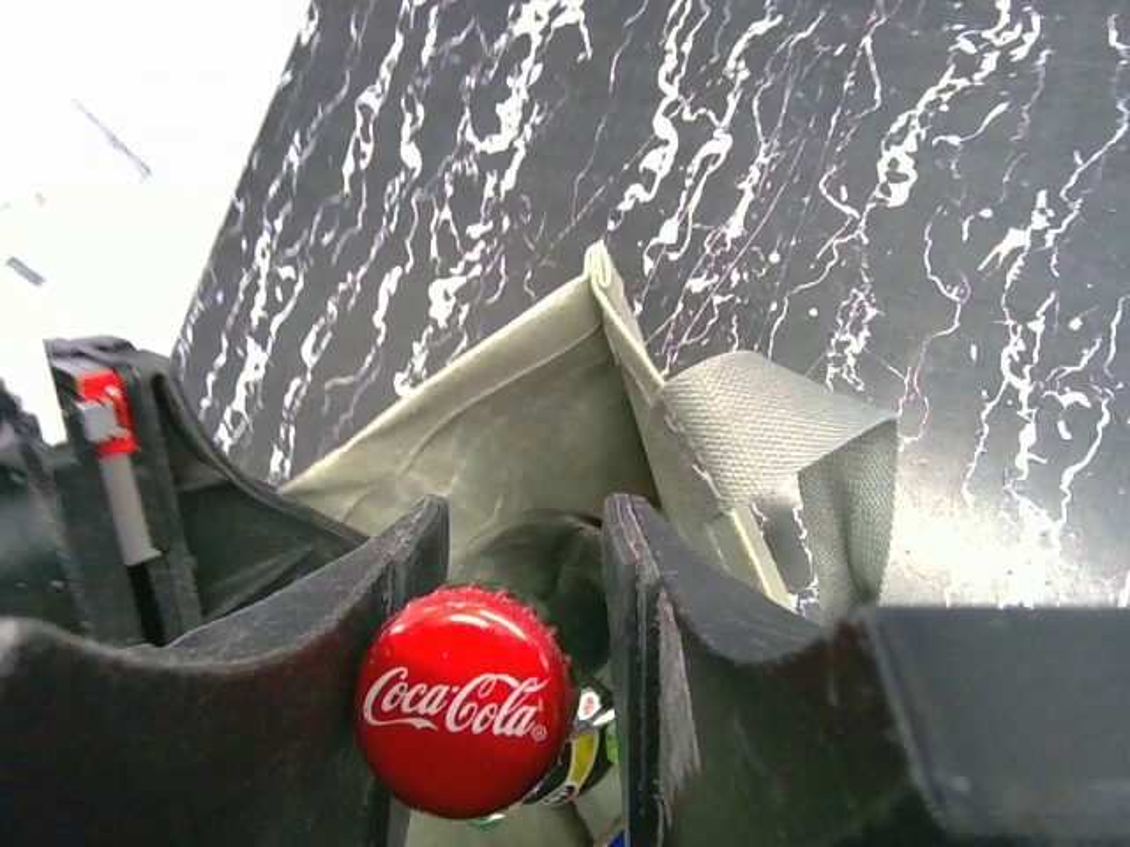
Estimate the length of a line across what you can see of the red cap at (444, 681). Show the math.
True size ≈ 2.8 cm
Edges: (389, 620), (538, 783)
Size in pixels = √((538 − 389)² + (783 − 620)²) = 221 px
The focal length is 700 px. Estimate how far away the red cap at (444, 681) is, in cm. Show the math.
Depth = focal length × true size / size in pixels = 700 × 2.8 / 221 = 8.9 cm
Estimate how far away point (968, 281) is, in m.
0.45
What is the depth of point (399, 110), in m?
0.61
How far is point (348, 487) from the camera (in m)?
0.24
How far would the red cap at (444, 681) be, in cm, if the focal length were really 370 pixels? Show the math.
Depth = focal length × true size / size in pixels = 370 × 2.8 / 221 = 4.7 cm
